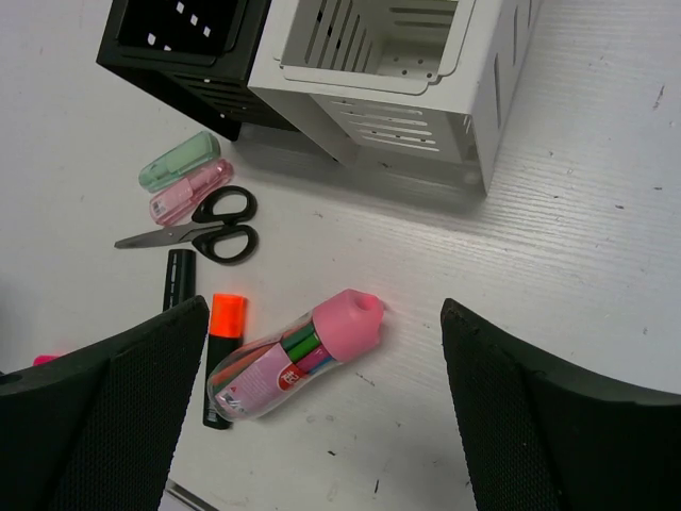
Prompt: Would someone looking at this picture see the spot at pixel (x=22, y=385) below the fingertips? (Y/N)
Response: Y

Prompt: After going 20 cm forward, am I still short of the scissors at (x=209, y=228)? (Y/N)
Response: N

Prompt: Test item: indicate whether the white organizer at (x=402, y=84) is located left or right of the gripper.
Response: right

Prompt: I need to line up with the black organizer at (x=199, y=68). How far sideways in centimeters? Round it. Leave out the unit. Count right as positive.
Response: -7

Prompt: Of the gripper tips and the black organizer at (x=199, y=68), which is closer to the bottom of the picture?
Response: the gripper tips

